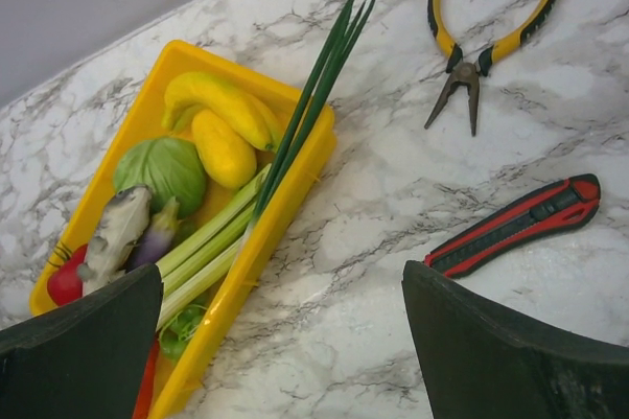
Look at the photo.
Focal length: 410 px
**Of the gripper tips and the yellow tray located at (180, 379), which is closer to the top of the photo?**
the gripper tips

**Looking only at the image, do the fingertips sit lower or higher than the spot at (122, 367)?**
higher

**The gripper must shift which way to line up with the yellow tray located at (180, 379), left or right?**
left

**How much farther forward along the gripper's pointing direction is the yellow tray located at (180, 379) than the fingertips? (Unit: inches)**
2.0 inches

